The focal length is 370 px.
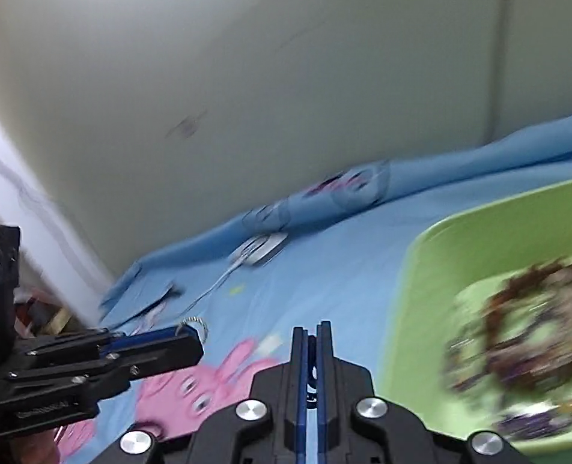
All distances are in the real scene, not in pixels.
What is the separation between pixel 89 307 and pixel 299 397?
953mm

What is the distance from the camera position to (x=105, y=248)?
33.15 inches

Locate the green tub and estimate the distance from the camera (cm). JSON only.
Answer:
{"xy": [404, 317], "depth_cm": 20.0}

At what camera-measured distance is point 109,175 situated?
66.1cm

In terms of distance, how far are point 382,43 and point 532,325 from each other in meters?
0.305

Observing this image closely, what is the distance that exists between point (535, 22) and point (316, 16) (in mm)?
230

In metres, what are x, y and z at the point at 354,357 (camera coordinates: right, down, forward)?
(0.051, 0.095, 0.264)

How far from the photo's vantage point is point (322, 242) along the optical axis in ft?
1.449

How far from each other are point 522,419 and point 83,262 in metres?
0.992

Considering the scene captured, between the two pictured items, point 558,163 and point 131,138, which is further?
point 131,138

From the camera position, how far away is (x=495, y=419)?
15.2 centimetres

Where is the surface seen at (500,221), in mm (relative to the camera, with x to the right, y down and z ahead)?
(149, -8, 226)

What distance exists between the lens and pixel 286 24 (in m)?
0.368

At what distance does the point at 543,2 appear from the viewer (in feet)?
0.779

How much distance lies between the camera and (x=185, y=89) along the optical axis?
476 millimetres

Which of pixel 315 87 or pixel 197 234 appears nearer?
pixel 315 87

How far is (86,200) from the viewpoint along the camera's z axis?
0.751 meters

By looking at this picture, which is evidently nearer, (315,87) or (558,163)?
(558,163)
